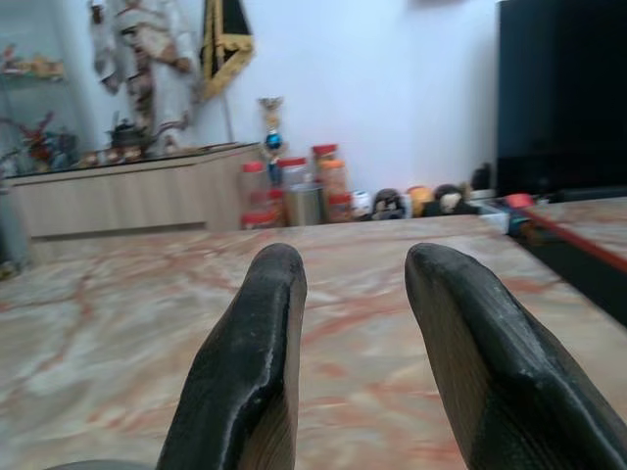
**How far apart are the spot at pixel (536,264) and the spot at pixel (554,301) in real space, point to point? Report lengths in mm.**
107 mm

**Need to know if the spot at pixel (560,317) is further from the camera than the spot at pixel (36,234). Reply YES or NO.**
NO

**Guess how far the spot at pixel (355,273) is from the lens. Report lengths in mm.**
540 mm

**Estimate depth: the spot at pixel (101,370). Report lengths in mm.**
375 mm

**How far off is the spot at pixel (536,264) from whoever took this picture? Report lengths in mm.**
502 mm

